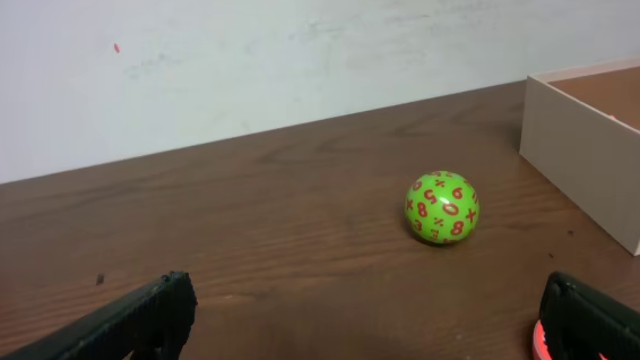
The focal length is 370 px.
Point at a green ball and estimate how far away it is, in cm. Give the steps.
Position in the image: (442, 199)
Edge pixels: (405, 207), (478, 207)
Size in pixels = 478 - 405 = 73 px
True size: about 6.3 cm
Distance = focal length * true size / size in pixels = 370 * 6.3 / 73 = 31.9 cm
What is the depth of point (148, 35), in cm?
50.7
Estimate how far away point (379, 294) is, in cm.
30.3
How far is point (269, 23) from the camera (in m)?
0.530
